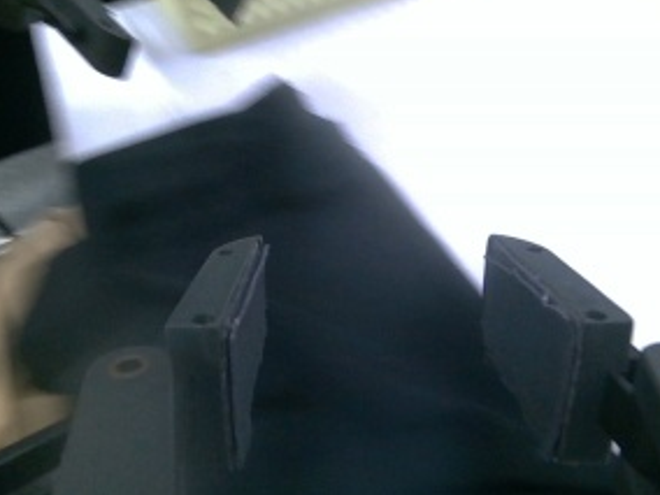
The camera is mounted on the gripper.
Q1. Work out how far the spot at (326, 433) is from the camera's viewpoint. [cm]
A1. 18.7 centimeters.

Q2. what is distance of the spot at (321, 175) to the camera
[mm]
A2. 281 millimeters.

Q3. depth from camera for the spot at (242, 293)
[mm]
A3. 81 millimeters.

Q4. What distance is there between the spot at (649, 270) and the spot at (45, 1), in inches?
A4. 10.9 inches.

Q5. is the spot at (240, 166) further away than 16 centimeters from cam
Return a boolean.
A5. True

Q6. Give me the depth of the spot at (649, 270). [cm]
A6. 21.4 centimeters.

